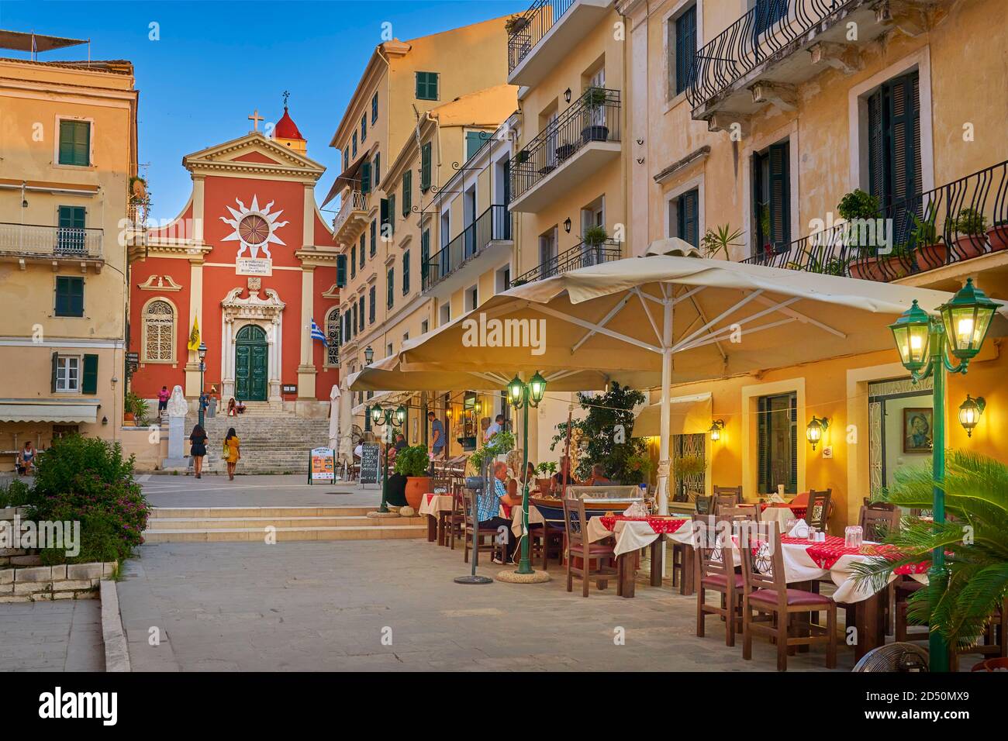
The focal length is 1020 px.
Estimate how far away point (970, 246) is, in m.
10.391
